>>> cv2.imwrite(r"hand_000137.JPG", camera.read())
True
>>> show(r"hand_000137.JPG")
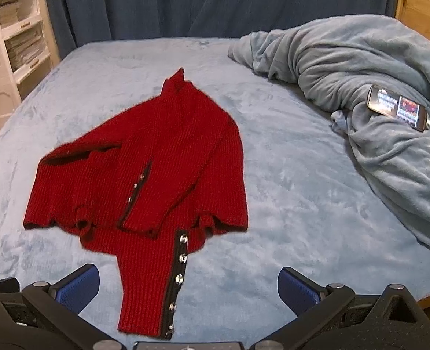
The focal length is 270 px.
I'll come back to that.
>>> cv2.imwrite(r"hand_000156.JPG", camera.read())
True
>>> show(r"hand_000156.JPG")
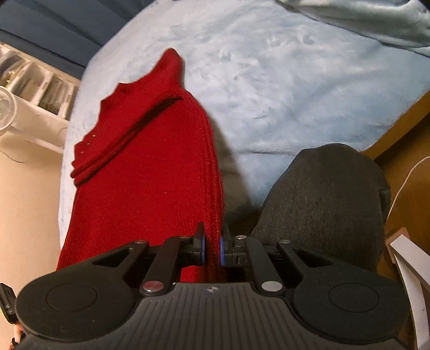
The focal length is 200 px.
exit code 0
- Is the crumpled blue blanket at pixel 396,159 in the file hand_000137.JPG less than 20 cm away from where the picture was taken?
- No
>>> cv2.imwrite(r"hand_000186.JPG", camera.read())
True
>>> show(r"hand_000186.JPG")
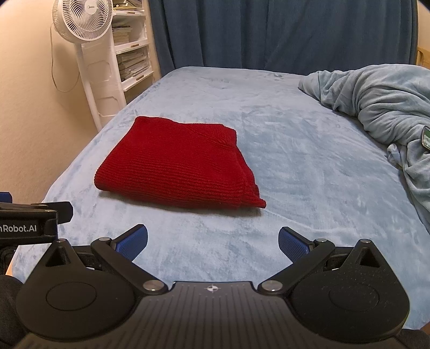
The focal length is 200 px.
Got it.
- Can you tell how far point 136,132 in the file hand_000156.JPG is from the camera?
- Maybe 38.2 cm.
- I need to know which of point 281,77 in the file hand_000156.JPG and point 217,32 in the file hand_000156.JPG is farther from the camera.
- I'd go with point 217,32 in the file hand_000156.JPG.
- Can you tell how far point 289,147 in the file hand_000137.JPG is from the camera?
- I'd say 67.0 cm.
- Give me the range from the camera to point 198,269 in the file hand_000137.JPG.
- 40.3 cm.
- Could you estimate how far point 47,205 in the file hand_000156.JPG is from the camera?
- The depth is 92.9 cm.
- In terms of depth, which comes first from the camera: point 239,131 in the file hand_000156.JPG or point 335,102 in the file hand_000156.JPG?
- The closer one is point 335,102 in the file hand_000156.JPG.
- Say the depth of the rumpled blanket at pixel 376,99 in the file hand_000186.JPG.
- 50.0 cm.
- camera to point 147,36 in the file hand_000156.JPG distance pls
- It's 66.1 cm away.
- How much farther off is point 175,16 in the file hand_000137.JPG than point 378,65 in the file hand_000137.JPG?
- Something like 71.0 cm.
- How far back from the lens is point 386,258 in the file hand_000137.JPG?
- Point 386,258 in the file hand_000137.JPG sits about 43.9 cm away.
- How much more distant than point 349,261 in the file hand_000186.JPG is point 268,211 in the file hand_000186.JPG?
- Around 31.7 cm, I think.
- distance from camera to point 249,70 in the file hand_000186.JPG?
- The camera is 119.3 cm from point 249,70 in the file hand_000186.JPG.
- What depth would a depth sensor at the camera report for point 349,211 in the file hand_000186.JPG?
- Around 36.7 cm.
